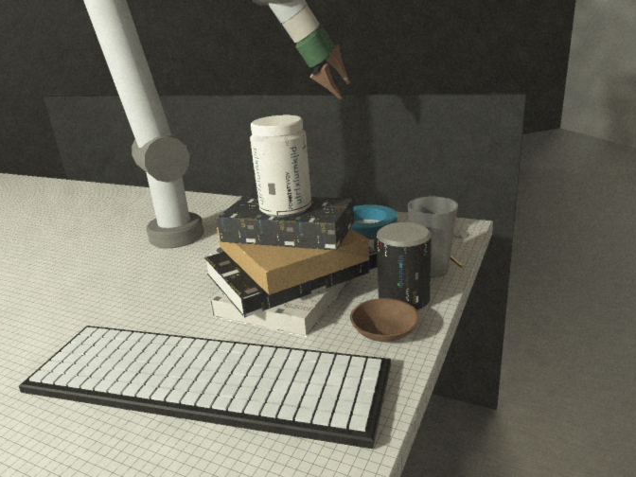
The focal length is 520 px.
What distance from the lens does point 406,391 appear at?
58.3cm

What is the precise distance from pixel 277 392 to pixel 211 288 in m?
0.30

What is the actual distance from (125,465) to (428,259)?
0.44 meters

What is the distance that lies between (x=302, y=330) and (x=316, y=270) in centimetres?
8.4

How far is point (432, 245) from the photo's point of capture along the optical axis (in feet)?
2.56

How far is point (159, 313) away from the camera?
2.529 ft

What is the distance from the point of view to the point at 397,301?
71.1cm

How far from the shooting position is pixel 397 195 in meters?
1.44

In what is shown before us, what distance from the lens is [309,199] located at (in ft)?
2.42

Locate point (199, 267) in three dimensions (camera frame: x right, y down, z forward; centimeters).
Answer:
(-20.9, 5.1, 90.1)

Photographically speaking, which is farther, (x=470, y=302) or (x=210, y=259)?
(x=470, y=302)

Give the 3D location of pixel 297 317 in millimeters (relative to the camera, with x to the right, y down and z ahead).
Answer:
(-27, 105, 683)

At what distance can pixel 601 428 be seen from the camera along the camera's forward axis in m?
1.50

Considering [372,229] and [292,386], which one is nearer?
[292,386]

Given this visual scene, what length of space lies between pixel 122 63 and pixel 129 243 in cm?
34.9

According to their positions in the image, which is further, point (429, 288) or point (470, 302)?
point (470, 302)

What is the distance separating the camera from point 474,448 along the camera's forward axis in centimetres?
147.0
